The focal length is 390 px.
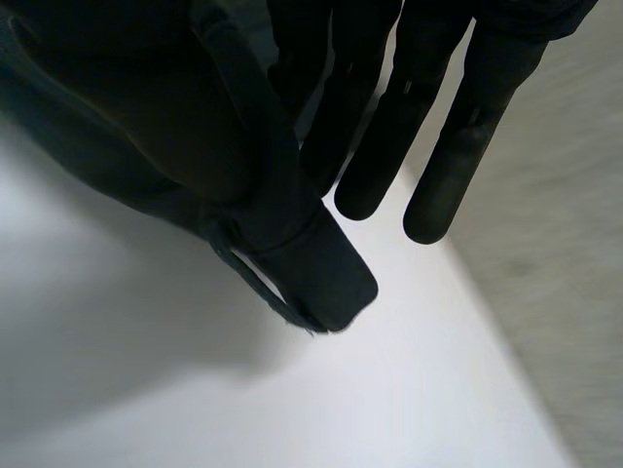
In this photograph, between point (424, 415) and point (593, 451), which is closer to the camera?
point (424, 415)

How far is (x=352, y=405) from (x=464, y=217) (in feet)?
1.31

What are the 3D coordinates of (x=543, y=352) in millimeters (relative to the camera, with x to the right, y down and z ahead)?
(320, 165, 515)

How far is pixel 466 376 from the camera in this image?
15.34 inches

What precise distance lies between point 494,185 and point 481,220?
0.05 meters

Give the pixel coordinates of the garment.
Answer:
(291,234)

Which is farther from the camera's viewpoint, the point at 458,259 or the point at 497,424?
the point at 458,259

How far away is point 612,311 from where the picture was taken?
470 mm

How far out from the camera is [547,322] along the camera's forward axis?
513 millimetres

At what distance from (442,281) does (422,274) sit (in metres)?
0.05

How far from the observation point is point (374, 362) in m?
0.30

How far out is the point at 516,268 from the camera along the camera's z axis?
536 mm

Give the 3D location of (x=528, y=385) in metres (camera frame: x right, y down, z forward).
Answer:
(0.304, 0.214, 0.525)

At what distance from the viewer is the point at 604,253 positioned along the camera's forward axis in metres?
0.47

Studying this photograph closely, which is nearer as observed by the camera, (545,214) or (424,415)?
(424,415)

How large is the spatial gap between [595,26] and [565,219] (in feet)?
0.80

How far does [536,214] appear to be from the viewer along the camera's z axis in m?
0.52

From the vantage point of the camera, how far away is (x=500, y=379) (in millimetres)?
450
